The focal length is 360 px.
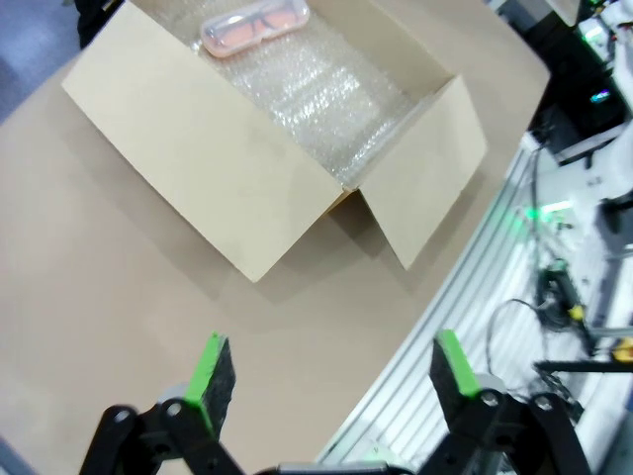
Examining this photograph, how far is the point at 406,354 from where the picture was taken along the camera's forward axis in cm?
59.8

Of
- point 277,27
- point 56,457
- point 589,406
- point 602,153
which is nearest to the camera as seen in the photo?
point 56,457

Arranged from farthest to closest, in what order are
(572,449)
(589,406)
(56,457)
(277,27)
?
(589,406), (277,27), (56,457), (572,449)

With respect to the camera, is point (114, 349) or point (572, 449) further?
point (114, 349)

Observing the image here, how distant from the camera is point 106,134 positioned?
1.080 feet

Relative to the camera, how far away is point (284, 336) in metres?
0.40

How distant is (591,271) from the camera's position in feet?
2.67

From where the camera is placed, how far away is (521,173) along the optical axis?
77.3 centimetres

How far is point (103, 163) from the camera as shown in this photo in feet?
1.21

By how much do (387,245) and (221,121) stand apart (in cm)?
25.6

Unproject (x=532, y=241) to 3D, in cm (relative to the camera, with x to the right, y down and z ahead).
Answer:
(51.7, -0.2, 74.9)

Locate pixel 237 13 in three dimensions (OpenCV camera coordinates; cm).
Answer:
(-10.8, -31.7, 41.7)

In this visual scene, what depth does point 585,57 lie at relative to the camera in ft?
3.84

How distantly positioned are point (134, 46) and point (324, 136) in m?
0.26

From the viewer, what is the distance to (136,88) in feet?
1.06

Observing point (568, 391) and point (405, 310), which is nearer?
point (405, 310)

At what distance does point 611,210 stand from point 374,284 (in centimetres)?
110.3

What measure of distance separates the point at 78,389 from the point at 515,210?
87.9 cm

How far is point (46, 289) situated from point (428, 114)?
485 mm

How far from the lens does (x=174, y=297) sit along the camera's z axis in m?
0.37

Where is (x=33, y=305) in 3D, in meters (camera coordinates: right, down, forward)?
(-0.325, 0.072, 0.316)

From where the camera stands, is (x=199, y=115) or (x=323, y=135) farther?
(x=323, y=135)

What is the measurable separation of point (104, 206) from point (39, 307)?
0.14 meters
